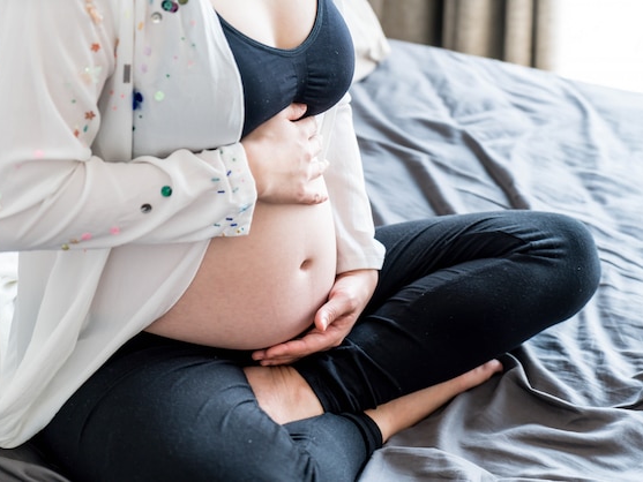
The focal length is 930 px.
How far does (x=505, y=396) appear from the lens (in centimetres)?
122

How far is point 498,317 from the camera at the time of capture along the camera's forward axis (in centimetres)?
120

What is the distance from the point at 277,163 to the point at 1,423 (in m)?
0.42

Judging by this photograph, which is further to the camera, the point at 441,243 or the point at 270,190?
the point at 441,243

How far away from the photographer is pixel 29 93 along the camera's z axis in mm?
862

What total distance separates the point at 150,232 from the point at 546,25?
2004mm

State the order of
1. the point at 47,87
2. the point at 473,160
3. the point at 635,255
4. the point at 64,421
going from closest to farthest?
the point at 47,87
the point at 64,421
the point at 635,255
the point at 473,160

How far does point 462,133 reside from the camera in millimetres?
1873

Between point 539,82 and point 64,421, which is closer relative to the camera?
point 64,421

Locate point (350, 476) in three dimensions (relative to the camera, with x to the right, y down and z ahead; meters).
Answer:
(0.03, 0.26, 1.05)

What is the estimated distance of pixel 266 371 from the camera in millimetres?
1127

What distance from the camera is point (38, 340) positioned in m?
1.02

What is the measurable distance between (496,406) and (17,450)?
23.1 inches

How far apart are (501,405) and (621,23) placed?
184cm

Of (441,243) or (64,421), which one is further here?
(441,243)

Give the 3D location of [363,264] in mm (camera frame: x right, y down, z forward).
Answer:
(55, 31, 1237)

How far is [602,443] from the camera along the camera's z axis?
1114 millimetres

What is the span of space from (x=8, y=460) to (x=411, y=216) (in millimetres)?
835

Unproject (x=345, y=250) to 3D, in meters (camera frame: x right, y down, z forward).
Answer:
(0.03, 0.01, 1.24)

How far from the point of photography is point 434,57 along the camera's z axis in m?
2.20

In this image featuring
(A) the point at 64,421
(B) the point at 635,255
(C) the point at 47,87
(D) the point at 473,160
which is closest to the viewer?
(C) the point at 47,87

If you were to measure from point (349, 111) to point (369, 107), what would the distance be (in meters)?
0.64

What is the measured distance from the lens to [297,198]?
1.09 m
